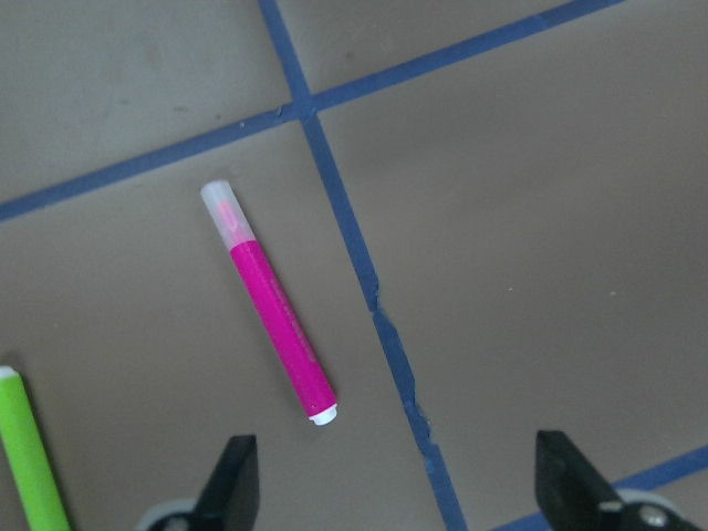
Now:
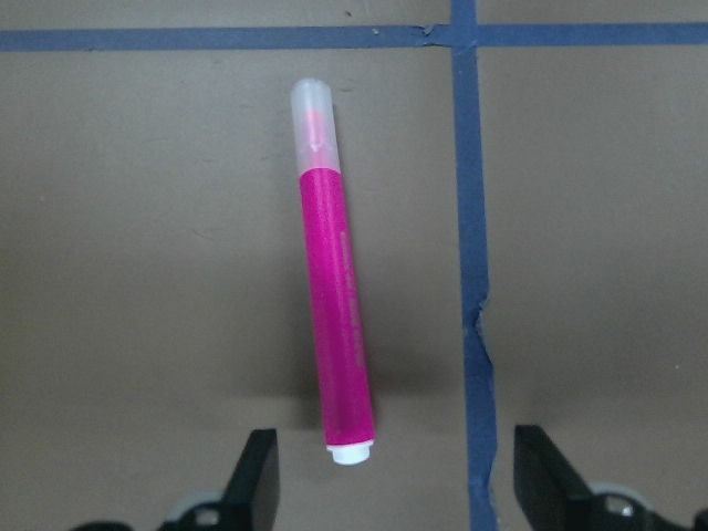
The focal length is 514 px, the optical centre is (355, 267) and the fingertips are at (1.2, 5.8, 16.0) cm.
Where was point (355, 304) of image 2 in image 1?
[296, 323]
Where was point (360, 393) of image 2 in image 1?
[319, 378]
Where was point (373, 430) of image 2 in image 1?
[335, 398]
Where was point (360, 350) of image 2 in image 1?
[310, 351]
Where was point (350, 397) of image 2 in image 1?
[313, 383]
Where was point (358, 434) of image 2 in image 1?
[326, 403]
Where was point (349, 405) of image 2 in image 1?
[314, 388]
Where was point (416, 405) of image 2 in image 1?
[356, 371]
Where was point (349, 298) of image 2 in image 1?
[291, 321]
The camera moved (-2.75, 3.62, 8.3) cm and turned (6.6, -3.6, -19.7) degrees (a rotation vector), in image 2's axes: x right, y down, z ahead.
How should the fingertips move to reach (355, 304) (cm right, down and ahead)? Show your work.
Same point in image 1: (296, 323)
Lens distortion: small
Without the rotation = (296, 323) rotated by (-6.6, 3.6, 19.7) degrees = (301, 364)
Shift in y = 364 - 304 = 60 px
Pixels from centre = 364 - 267 = 97 px
Depth = (focal length * move down - pixels from centre * move ahead) / shift = (514 * 3.62 - 97 * 8.3) / 60 = (1860.68 - 805.1) / 60 = 1055.58 / 60 = 17.6 cm
Right of the camera = (x - centre x) * depth / focal length = (355 - 355) * 17.6 / 514 = 0.0 cm
Down from the camera = (y - centre y) * depth / focal length = (304 - 267) * 17.6 / 514 = 1.3 cm
Offset = (right, down, depth) - fingertips = (0.0, 1.3, 17.6) - (1.2, 5.8, 16.0) = (-1.2, -4.5, 1.6) cm
Between the fingers? no
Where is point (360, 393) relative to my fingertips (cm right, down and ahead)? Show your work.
Same point in image 1: (319, 378)
Lens distortion: small
Without the rotation = (319, 378) rotated by (-6.6, 3.6, 19.7) degrees = (304, 426)
Shift in x = 304 - 360 = -56 px
Pixels from centre = 304 - 355 = -51 px
Depth = (focal length * move right - pixels from centre * move ahead) / shift = (514 * (-2.75) - (-51) * 8.3) / (-56) = (-1413.5 - (-423.3)) / (-56) = -990.2 / (-56) = 17.7 cm
Right of the camera = (x - centre x) * depth / focal length = (360 - 355) * 17.7 / 514 = 0.2 cm
Down from the camera = (y - centre y) * depth / focal length = (393 - 267) * 17.7 / 514 = 4.3 cm
Offset = (right, down, depth) - fingertips = (0.2, 4.3, 17.7) - (1.2, 5.8, 16.0) = (-1.0, -1.5, 1.7) cm
Between the fingers? no
